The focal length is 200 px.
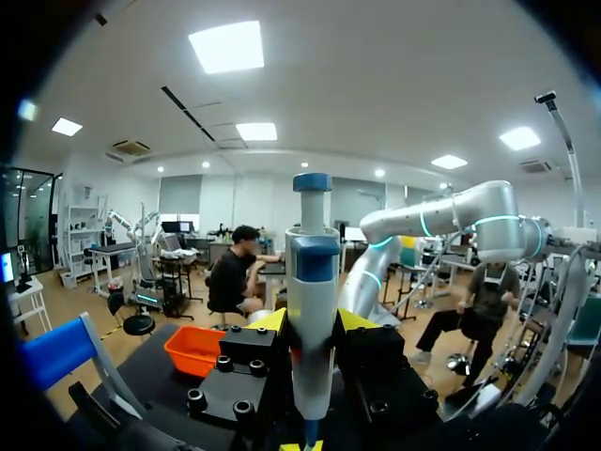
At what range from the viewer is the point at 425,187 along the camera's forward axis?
5.485 meters

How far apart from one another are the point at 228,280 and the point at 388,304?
2373 millimetres

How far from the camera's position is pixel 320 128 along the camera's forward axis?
271.2 centimetres

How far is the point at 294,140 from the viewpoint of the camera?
321.7cm

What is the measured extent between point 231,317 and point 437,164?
4.728 metres

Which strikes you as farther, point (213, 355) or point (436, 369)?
point (436, 369)

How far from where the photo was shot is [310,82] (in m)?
1.618

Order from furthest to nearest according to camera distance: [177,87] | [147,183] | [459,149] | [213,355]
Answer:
[147,183]
[459,149]
[177,87]
[213,355]

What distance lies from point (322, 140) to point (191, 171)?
144.90 inches

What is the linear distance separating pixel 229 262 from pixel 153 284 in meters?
1.521

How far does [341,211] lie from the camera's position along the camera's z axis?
5469 mm

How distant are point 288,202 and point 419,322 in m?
4.167

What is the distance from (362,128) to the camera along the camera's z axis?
2582mm

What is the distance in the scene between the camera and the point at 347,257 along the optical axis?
5.349m

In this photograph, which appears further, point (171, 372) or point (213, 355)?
point (213, 355)

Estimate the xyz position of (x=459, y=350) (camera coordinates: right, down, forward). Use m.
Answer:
(1.582, 1.225, 1.395)

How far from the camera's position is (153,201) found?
15.333 feet

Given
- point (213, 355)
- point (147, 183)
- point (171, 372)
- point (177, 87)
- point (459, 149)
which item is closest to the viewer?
point (171, 372)

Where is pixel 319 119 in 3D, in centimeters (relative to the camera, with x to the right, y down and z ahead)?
(13.3, -161.0, 244.9)

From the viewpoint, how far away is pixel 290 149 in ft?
11.643

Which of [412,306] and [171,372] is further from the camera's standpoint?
[412,306]

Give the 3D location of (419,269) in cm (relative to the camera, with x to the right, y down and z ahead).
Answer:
(134.0, 41.7, 217.2)

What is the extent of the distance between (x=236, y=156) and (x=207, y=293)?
8.954 ft
